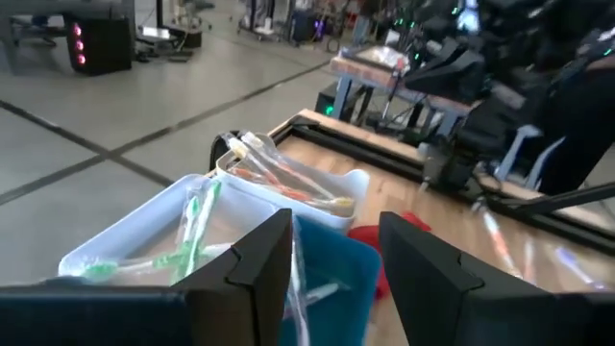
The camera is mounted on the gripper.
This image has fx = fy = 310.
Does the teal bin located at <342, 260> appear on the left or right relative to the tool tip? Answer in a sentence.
Compared with the jaws, the teal bin located at <342, 260> is off to the right.
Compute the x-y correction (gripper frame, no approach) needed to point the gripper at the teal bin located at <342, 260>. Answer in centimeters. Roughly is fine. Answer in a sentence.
The in-plane displacement from the gripper axis to the teal bin located at <342, 260> amounts to 3 centimeters right and 17 centimeters down.
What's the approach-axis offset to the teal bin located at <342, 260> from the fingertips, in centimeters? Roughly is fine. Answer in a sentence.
Depth-wise, along the approach, the teal bin located at <342, 260> lies in front of the fingers by 22 centimeters.
